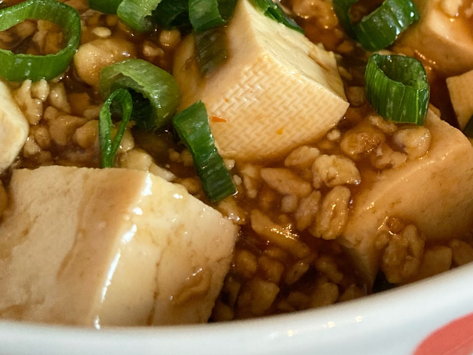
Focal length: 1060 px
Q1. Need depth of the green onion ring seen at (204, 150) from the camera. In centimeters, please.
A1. 16.0 centimeters

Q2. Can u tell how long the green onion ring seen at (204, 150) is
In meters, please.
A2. 0.014 meters

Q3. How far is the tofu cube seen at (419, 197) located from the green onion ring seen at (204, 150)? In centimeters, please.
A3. 3.4 centimeters

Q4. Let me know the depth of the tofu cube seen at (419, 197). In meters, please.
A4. 0.165 meters

